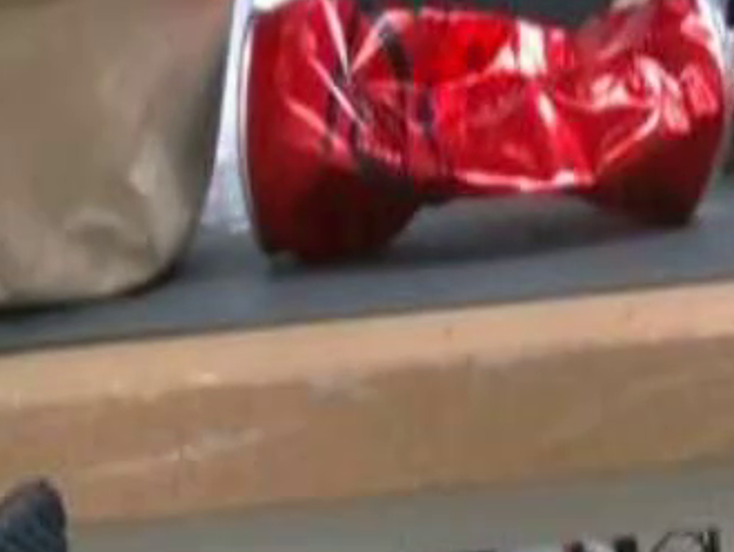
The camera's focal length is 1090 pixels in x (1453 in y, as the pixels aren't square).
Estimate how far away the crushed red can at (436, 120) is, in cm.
29.3
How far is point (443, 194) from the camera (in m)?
0.285
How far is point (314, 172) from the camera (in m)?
0.288
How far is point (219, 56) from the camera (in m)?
0.290
